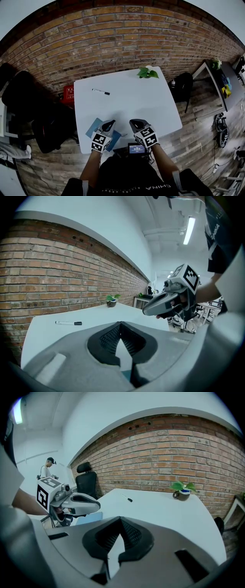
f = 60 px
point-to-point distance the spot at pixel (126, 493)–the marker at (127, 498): 87 mm
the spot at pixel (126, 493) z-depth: 531 mm
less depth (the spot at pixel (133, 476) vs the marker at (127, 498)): the marker at (127, 498)
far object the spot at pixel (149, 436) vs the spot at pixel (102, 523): the spot at pixel (149, 436)
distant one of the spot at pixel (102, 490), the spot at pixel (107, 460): the spot at pixel (102, 490)
